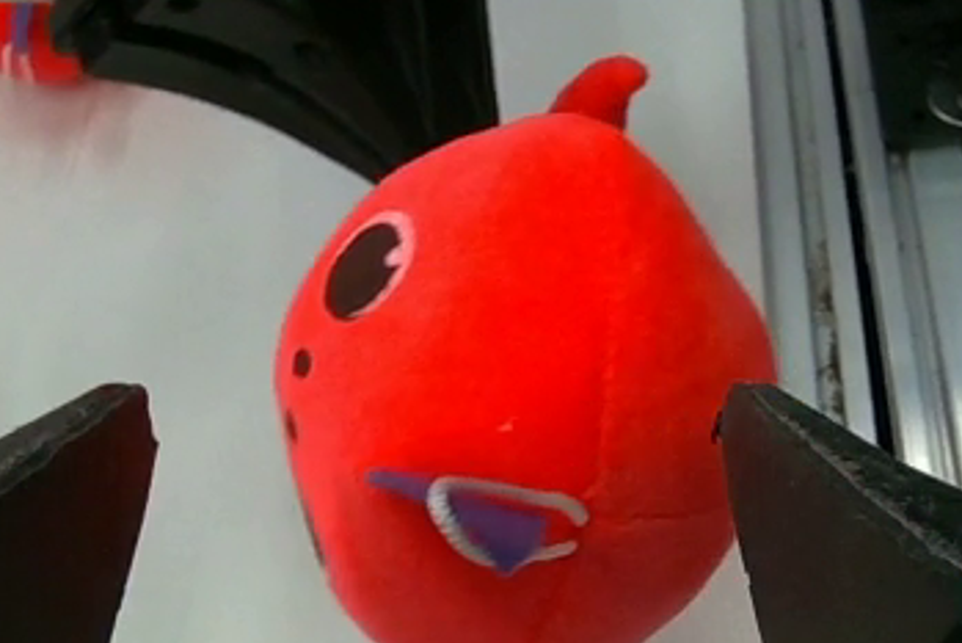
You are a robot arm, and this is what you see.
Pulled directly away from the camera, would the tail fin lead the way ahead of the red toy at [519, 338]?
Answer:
yes
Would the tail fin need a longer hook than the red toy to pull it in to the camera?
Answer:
yes
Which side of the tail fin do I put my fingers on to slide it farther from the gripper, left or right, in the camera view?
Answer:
left
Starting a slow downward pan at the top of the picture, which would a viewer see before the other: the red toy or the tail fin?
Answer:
the tail fin
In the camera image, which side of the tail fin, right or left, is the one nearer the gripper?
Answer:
left
